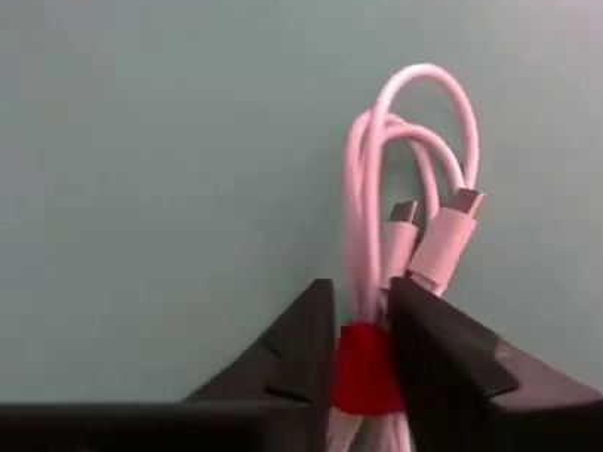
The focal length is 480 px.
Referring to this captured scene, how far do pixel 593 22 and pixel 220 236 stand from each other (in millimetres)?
127

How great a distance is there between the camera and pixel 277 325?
8.0 cm

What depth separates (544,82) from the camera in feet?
0.440

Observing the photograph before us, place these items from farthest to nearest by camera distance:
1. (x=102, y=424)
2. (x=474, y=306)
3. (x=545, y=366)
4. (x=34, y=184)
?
1. (x=34, y=184)
2. (x=474, y=306)
3. (x=545, y=366)
4. (x=102, y=424)

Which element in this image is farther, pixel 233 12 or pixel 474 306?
pixel 233 12

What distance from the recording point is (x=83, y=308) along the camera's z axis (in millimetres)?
130

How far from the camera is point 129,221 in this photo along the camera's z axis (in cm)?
13.7

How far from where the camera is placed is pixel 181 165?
141 millimetres

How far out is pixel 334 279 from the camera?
12.4cm

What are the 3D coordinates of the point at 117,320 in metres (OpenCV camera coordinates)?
(-0.048, 0.025, 0.128)

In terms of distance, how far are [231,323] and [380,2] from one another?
10.8 centimetres

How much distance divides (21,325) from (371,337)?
96 millimetres

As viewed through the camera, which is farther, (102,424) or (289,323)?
(289,323)

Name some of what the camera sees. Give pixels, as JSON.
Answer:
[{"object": "white USB-C cable", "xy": [411, 151]}]

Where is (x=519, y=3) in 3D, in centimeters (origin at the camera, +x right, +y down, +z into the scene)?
(6.8, -6.9, 14.4)

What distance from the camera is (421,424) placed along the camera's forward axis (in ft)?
0.272

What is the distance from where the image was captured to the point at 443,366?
7.2 centimetres

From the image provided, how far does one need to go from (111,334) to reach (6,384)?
0.029 metres
